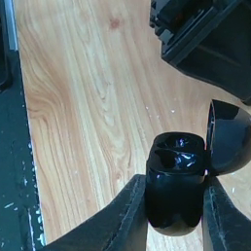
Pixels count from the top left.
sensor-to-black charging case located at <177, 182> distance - 12.1 cm
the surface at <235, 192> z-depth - 28.6 cm
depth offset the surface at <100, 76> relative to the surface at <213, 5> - 18.2 cm
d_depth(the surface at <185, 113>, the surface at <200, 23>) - 11.5 cm
